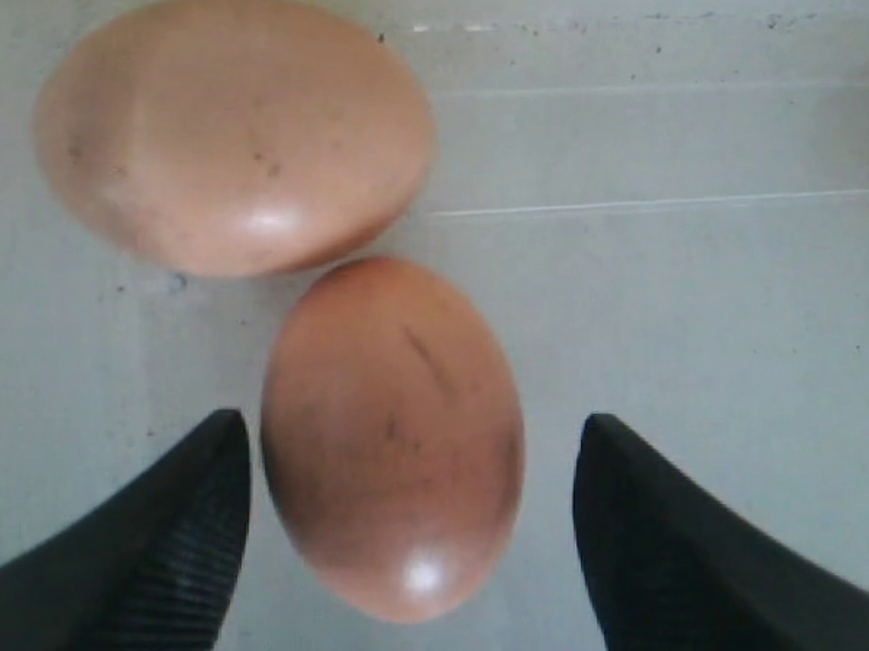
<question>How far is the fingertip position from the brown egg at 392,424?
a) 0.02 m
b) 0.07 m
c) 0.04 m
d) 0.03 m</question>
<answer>a</answer>
